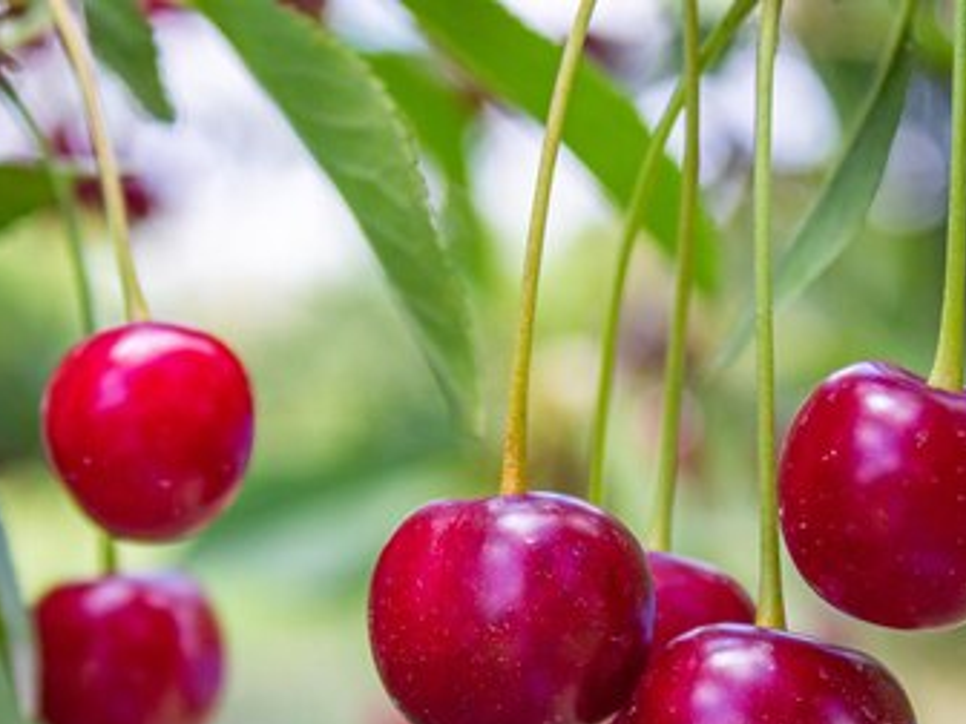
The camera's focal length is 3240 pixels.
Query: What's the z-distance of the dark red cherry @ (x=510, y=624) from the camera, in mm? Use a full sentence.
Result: The z-distance from the camera to the dark red cherry @ (x=510, y=624) is 244 millimetres.
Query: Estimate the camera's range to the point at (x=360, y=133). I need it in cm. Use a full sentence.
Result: From the lens, the point at (x=360, y=133) is about 26.9 centimetres away.
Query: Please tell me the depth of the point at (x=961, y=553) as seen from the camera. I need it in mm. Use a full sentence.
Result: Along the camera's viewing axis, the point at (x=961, y=553) is 233 millimetres out.
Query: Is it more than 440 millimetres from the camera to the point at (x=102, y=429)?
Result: No
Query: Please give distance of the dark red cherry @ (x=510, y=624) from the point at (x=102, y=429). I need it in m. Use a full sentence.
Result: Measured in 3D, the distance from the dark red cherry @ (x=510, y=624) to the point at (x=102, y=429) is 0.058 metres.
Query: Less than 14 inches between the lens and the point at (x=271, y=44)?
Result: Yes
